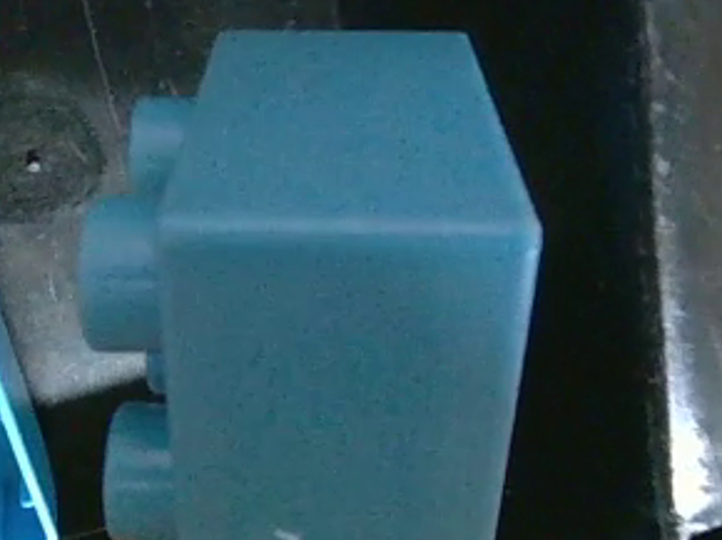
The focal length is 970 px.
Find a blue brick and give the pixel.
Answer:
(329,406)

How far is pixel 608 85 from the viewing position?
0.263 feet

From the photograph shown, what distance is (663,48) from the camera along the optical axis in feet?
0.247

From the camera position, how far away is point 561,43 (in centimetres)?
8.6

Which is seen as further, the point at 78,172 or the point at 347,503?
the point at 78,172

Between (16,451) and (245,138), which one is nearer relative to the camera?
(245,138)

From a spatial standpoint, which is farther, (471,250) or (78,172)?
(78,172)

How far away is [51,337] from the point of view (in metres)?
0.145

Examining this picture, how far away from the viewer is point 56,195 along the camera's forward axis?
0.138m

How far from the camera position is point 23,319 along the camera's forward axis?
0.143 meters

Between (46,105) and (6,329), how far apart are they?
0.034m

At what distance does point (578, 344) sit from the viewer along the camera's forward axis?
98 millimetres

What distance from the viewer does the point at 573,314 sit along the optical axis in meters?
0.098

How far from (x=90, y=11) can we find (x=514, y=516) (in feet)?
0.291

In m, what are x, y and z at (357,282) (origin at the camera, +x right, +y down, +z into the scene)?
(0.000, 0.001, 0.052)

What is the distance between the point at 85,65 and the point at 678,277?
0.285 feet

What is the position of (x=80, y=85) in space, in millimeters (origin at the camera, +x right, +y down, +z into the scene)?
(-40, -26, 134)

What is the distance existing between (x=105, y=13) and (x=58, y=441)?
67 millimetres
